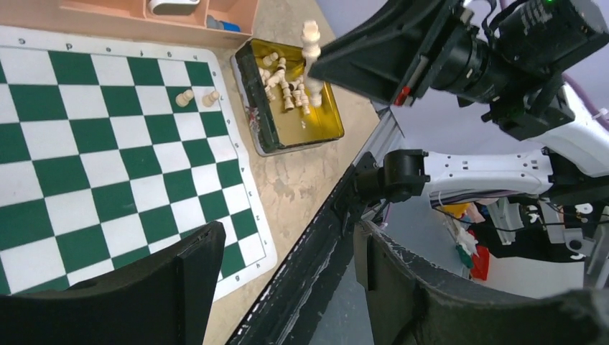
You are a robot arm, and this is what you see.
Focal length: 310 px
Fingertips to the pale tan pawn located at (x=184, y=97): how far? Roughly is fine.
Something like 31 centimeters.
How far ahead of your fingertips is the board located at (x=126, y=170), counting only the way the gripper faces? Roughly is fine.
Roughly 15 centimeters.
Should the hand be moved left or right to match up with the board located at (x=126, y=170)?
That's left.
